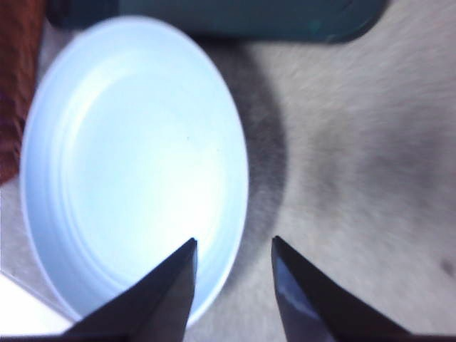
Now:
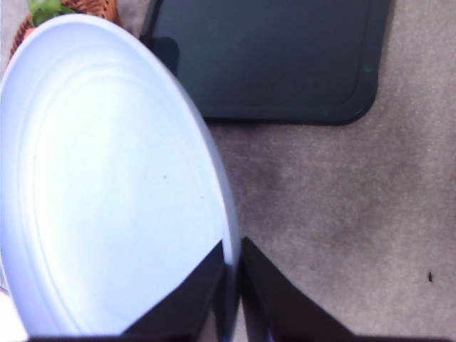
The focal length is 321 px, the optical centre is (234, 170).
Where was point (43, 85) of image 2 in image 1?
out of view
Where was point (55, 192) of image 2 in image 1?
out of view
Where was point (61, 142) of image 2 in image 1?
out of view
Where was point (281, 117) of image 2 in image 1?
[252, 31]
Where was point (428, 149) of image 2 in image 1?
out of view
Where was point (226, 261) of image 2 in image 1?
on the gripper
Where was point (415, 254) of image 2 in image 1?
[428, 233]
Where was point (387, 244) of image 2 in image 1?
[391, 218]
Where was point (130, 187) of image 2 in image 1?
out of view
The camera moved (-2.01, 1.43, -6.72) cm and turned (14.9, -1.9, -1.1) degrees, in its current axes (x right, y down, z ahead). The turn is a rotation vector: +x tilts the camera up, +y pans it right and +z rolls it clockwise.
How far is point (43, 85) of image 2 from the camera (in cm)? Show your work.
Match in image 1: out of view, so can't triangulate
Estimated depth ≈ 17.6 cm
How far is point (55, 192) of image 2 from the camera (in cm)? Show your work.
Match in image 1: out of view, so can't triangulate
Estimated depth ≈ 20.3 cm
